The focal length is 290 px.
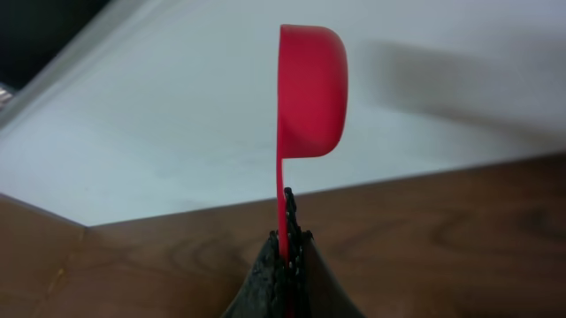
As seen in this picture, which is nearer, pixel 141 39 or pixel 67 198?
pixel 141 39

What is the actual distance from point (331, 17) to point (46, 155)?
0.584 metres

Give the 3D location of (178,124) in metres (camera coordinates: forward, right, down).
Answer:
(0.396, -0.141, -0.045)

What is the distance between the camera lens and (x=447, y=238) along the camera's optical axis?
0.346 metres

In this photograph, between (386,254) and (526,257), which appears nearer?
(526,257)

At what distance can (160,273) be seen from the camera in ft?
2.010

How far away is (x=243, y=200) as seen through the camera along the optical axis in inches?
22.64

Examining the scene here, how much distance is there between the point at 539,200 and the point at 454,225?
0.089m

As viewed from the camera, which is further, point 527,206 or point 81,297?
point 81,297

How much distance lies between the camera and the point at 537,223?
1.002 ft

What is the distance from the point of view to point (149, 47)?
0.963ft

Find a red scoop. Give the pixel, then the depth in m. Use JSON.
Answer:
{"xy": [309, 93], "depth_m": 0.106}

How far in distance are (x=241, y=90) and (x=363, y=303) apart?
30.0 centimetres

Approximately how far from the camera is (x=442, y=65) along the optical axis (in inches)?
10.22

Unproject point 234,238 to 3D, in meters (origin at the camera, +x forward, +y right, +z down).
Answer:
(0.547, -0.087, 0.154)

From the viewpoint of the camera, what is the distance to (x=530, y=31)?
0.224 meters

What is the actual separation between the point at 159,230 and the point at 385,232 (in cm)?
54.5

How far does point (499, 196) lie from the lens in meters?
0.339
